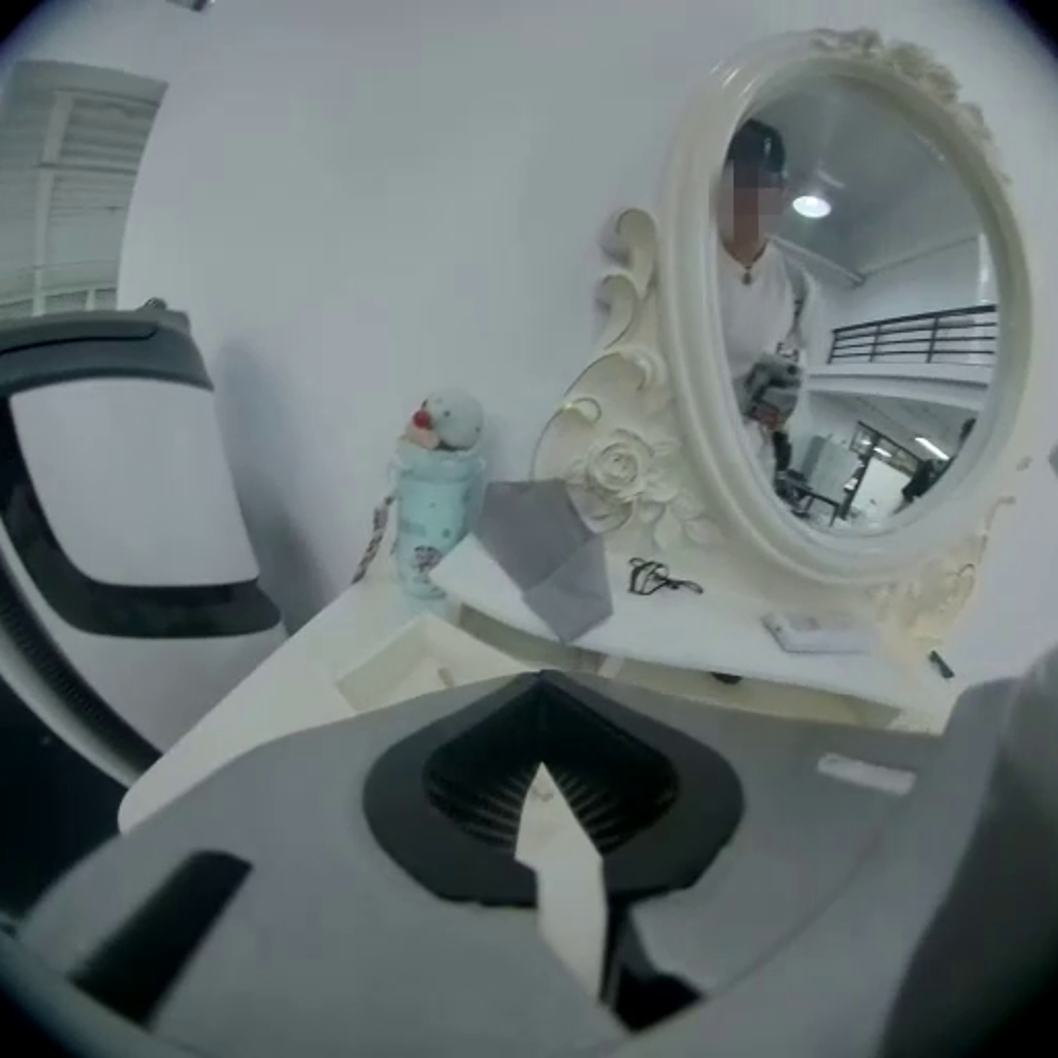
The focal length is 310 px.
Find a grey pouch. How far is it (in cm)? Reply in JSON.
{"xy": [532, 530], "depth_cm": 28.7}
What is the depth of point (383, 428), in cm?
37.7
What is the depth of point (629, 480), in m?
0.282
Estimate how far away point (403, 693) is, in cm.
23.4
